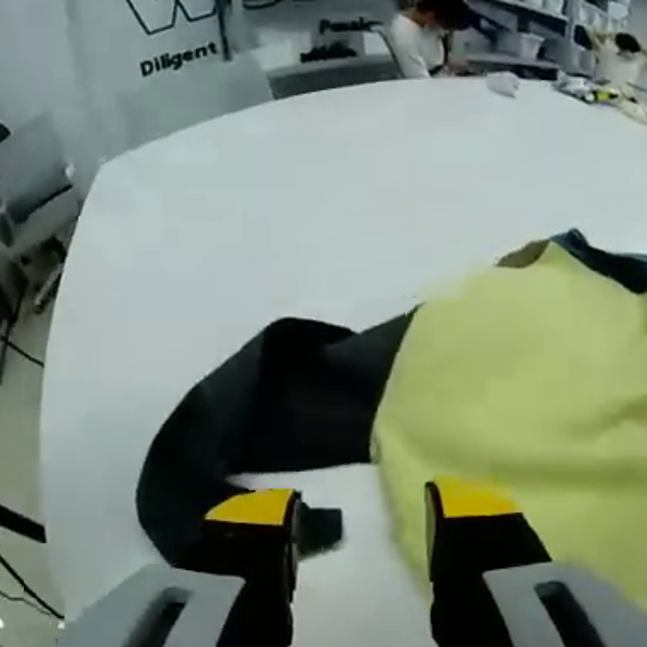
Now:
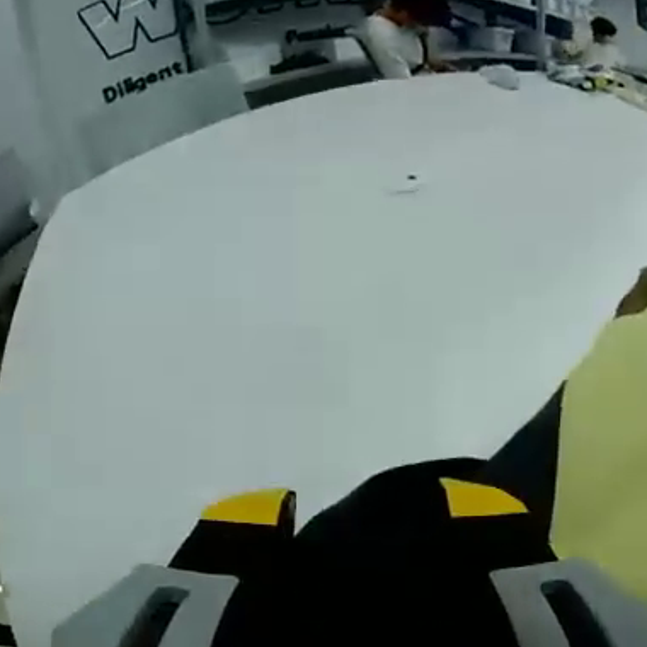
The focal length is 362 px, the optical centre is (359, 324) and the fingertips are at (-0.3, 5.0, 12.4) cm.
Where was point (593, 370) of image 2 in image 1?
[456, 301]
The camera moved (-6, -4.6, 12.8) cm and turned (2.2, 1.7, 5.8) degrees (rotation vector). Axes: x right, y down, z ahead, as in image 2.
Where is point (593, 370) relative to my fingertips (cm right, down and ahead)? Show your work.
Match in image 1: (456, 301)
Lens distortion: too large to triangulate
Depth ~ 17.5 cm
Right of the camera ~ 13.4 cm
Down from the camera ~ 2.6 cm
Offset = (right, down, depth) - fingertips = (13.4, 2.6, 17.5) - (-0.3, 5.0, 12.4) = (13.7, -2.4, 5.1) cm
Between the fingers? no
